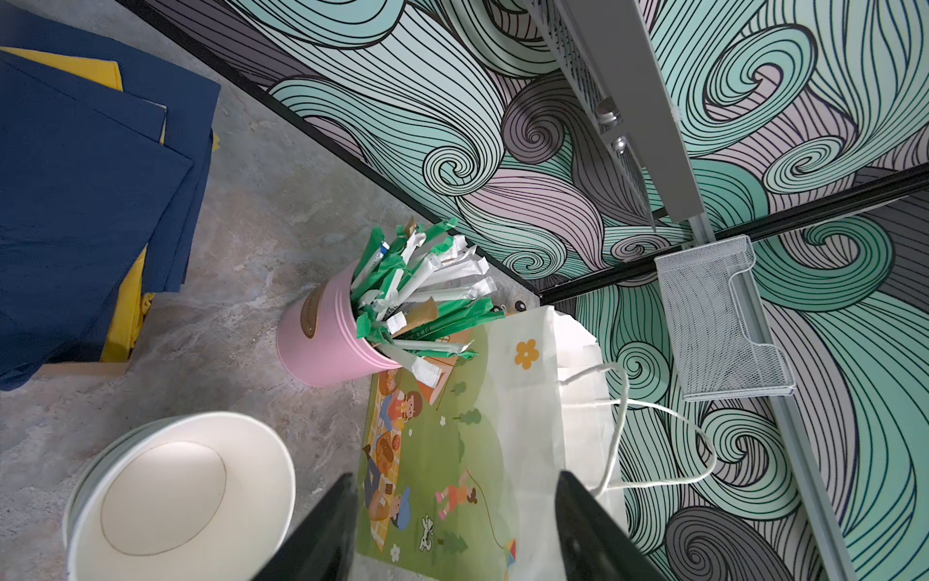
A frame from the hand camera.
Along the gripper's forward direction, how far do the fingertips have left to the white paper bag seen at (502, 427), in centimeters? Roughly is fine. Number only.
14

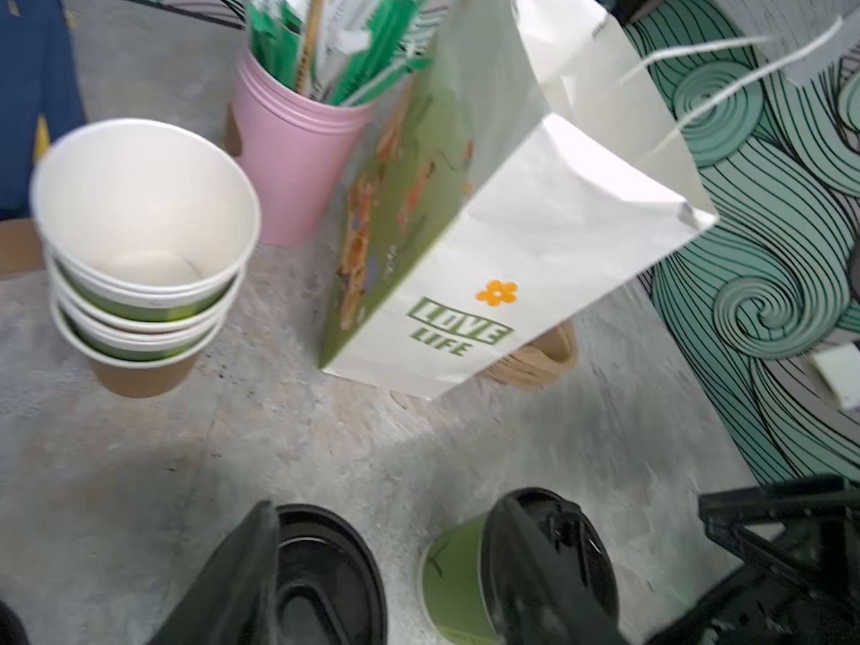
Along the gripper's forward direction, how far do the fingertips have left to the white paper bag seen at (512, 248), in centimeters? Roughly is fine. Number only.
16

